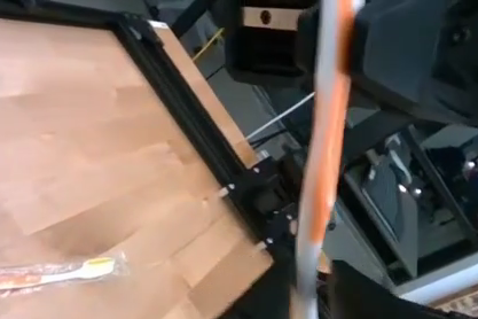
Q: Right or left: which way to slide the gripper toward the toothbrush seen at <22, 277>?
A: left
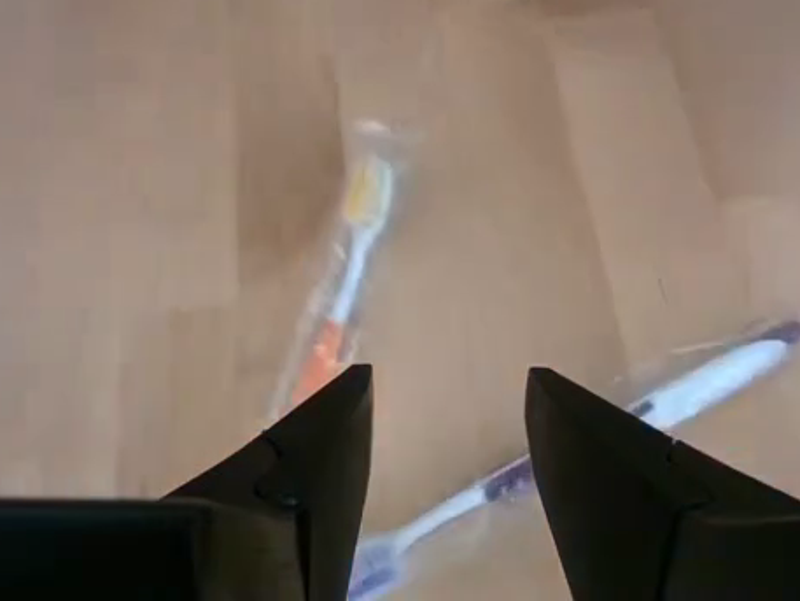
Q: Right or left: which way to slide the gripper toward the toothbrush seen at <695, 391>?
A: right
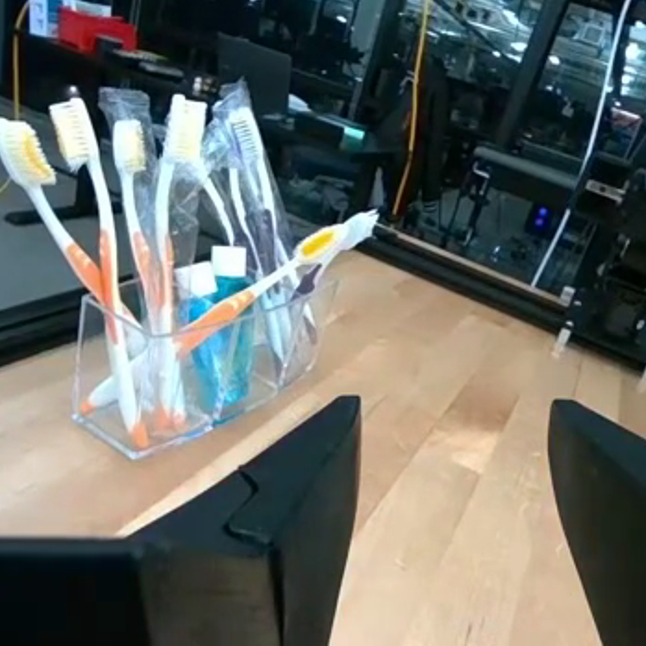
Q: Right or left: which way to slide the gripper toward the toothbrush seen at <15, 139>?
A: left
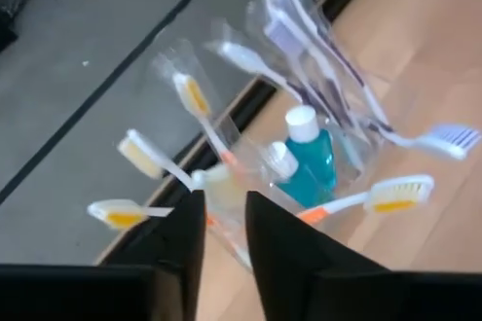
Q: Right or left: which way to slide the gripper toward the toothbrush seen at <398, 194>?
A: right
